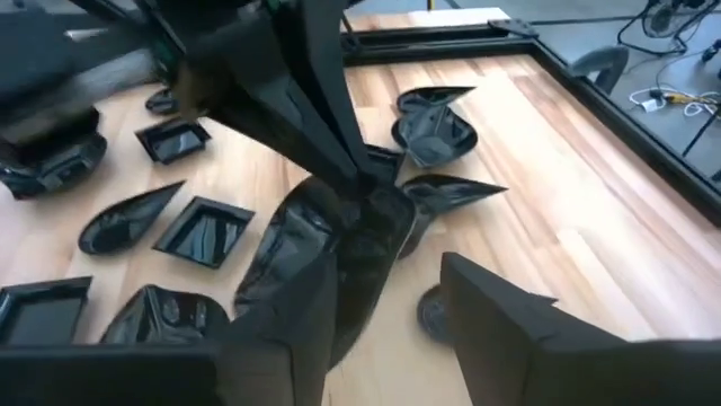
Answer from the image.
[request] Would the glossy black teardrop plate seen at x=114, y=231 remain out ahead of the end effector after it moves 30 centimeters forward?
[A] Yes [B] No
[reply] B
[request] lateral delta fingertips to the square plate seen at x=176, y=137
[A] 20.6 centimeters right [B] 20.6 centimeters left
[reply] B
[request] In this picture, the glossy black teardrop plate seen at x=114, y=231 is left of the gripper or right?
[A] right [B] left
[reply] B
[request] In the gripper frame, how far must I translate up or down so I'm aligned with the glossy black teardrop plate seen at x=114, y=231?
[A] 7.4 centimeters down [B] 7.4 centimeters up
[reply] A
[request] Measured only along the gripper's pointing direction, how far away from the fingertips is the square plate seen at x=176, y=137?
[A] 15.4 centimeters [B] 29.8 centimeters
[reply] B
